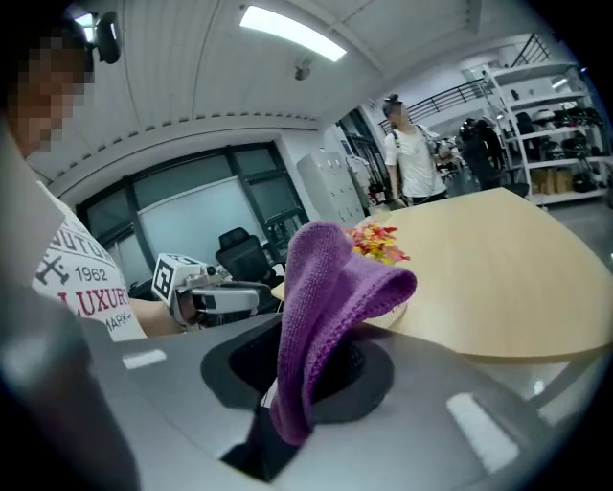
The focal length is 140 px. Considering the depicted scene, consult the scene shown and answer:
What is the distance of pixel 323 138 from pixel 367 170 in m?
1.331

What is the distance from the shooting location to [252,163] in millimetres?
2465

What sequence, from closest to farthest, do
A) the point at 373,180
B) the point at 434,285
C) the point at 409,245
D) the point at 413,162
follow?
1. the point at 434,285
2. the point at 409,245
3. the point at 413,162
4. the point at 373,180

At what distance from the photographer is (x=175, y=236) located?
1669 millimetres

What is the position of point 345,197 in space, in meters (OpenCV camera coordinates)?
(0.767, -0.843, 2.531)

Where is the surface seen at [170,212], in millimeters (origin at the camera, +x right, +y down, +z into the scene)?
(-1910, -442, 1638)

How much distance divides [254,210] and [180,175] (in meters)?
1.345

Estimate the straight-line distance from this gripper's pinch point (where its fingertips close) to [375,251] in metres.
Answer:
0.179

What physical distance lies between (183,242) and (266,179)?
1.753 metres

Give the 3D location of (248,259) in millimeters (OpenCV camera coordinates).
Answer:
(-627, 187, 1591)

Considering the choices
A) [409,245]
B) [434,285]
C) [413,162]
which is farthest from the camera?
[413,162]

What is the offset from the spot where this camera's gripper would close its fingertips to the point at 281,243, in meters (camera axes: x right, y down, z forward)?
(-0.390, -0.053, 2.448)

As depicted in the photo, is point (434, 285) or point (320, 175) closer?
point (434, 285)

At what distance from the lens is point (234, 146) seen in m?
2.169

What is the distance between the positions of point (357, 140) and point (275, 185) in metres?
4.053

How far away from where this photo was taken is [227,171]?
2213 mm

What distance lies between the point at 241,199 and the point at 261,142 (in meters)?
1.283

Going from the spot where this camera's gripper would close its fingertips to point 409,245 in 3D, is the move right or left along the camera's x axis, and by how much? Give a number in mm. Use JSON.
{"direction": "right", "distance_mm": 406}

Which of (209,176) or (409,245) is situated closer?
(409,245)

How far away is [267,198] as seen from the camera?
8.289ft

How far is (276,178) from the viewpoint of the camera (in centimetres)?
266.3

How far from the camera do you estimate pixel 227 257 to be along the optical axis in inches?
57.36

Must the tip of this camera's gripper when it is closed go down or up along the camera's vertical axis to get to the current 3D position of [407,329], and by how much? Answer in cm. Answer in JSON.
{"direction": "down", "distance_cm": 10.6}

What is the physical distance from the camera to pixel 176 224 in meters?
1.686

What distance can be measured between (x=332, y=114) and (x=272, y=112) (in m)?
1.382

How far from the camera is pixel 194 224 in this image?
184.3 cm

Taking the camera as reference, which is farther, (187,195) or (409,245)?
(187,195)
